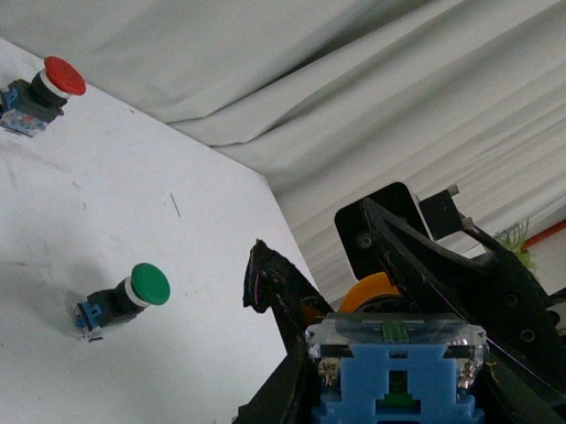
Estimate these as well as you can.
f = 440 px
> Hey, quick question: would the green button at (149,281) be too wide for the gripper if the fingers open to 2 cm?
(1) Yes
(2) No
1
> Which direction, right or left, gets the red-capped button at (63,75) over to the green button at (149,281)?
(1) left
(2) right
2
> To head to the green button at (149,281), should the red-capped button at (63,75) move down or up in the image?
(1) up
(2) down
2
